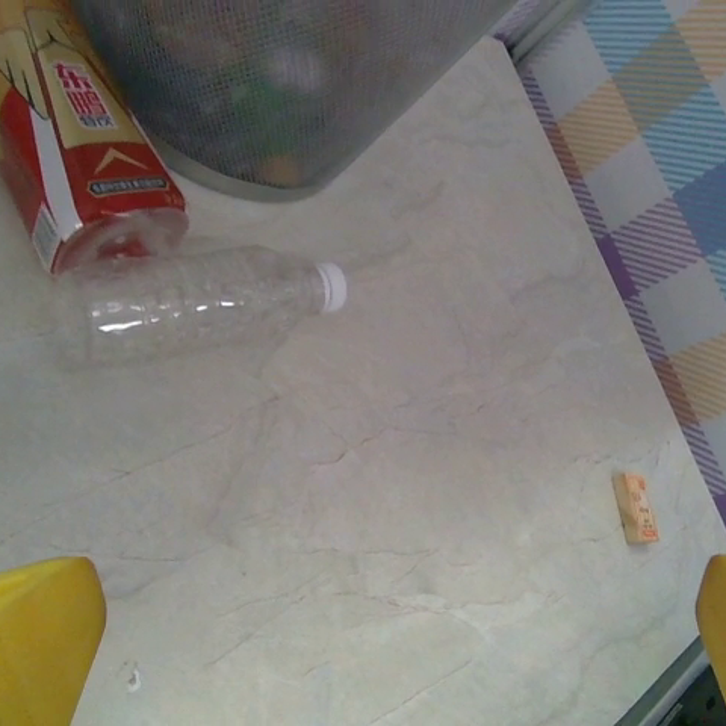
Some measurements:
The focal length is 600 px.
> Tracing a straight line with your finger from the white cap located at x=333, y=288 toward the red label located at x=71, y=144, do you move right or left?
Left
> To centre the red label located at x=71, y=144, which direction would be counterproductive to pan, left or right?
Right
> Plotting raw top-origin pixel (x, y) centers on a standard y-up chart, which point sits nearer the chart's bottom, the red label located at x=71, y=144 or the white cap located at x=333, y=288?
The red label
